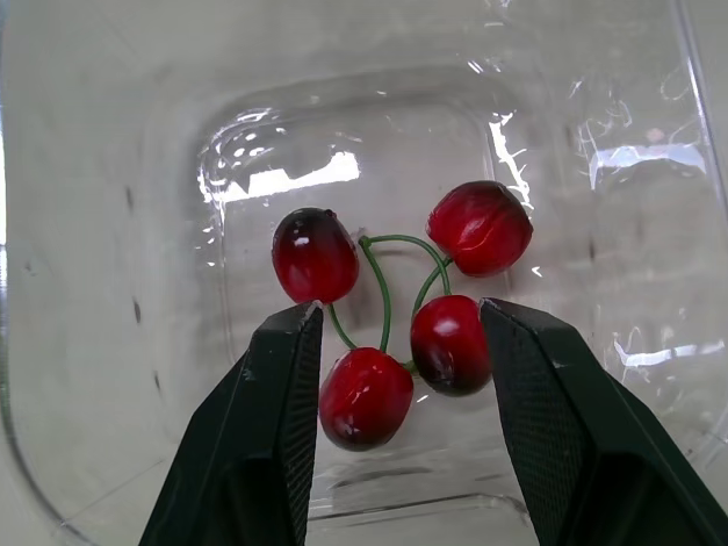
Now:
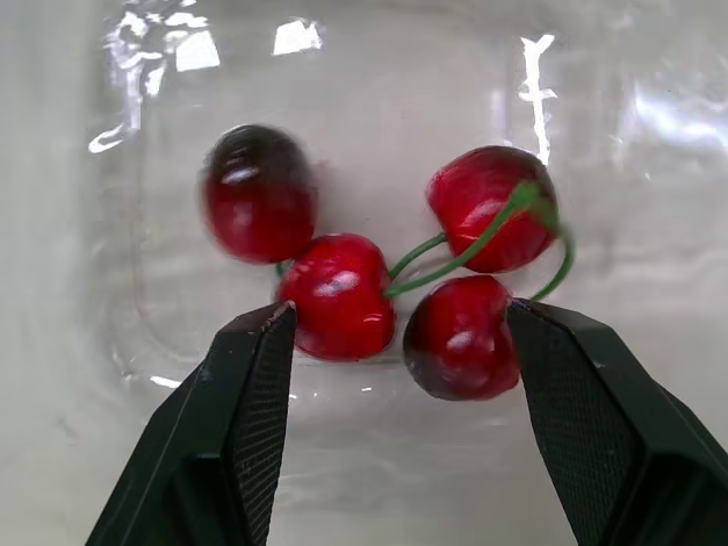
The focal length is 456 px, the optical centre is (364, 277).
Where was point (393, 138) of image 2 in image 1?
[407, 202]
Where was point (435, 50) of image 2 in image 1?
[429, 135]
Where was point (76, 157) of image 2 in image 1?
[177, 253]
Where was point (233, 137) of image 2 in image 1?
[292, 217]
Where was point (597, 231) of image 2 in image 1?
[585, 246]
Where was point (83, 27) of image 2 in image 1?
[182, 165]
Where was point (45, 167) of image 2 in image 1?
[160, 263]
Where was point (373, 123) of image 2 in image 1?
[390, 194]
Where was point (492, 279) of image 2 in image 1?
moved
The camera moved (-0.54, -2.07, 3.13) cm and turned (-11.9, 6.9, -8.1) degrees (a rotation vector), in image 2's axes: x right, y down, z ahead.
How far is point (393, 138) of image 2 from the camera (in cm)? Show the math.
Match in image 1: (407, 202)
Lens distortion: small
Without the rotation = (407, 202) rotated by (11.9, -6.9, 8.1) degrees = (370, 104)
Disparity in y = 104 − 138 = -34 px
Pixels from centre = 104 − 277 = -173 px
Depth = (focal length × move down − pixels from centre × move ahead) / disparity = (456 × (-2.07) − (-173) × 3.13) / (-34) = (-943.92 − (-541.49)) / (-34) = -402.43 / (-34) = 11.8 cm
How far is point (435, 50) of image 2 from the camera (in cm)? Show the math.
Match in image 1: (429, 135)
Lens distortion: small
Without the rotation = (429, 135) rotated by (11.9, -6.9, 8.1) degrees = (405, 33)
Disparity in x = 405 − 435 = -30 px
Pixels from centre = 405 − 364 = 41 px
Depth = (focal length × move right − pixels from centre × move ahead) / disparity = (456 × (-0.54) − 41 × 3.13) / (-30) = (-246.24 − 128.33) / (-30) = -374.57 / (-30) = 12.5 cm
